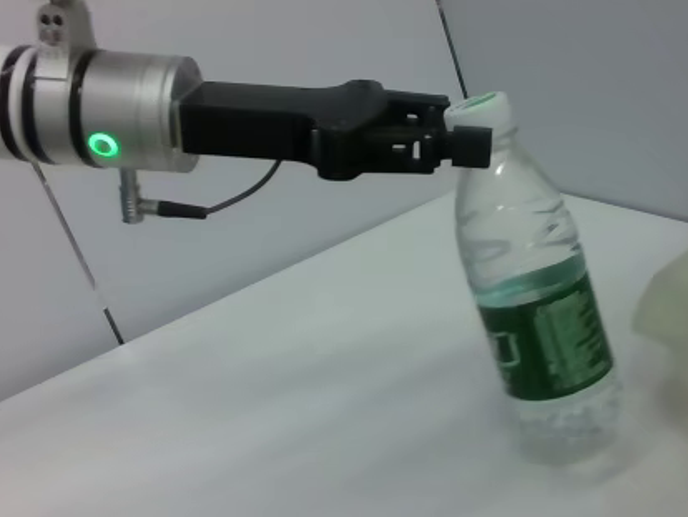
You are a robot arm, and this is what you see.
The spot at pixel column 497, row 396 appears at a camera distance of 63.0 centimetres.
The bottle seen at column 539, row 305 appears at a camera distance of 48.6 centimetres.
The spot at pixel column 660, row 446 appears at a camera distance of 52.7 centimetres.
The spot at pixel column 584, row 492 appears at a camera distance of 51.1 centimetres.
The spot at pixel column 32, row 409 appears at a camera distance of 85.9 centimetres.
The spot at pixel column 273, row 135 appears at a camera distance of 47.1 centimetres.
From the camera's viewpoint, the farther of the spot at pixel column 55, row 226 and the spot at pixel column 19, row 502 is the spot at pixel column 55, row 226.
